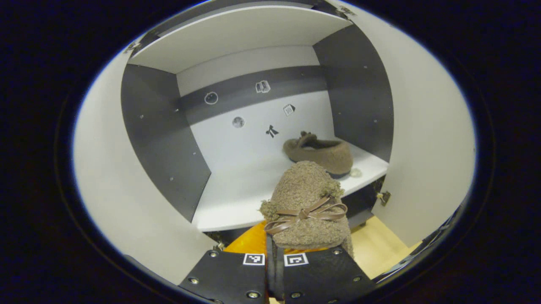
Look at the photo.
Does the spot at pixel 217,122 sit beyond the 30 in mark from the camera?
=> no
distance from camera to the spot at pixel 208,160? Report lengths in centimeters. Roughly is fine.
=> 48 cm
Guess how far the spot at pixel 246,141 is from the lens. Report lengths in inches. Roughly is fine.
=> 19 in
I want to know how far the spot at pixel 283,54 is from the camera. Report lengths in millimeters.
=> 352 mm
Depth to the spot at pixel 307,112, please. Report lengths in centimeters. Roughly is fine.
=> 47 cm
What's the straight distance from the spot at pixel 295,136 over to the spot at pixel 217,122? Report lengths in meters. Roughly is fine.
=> 0.29 m
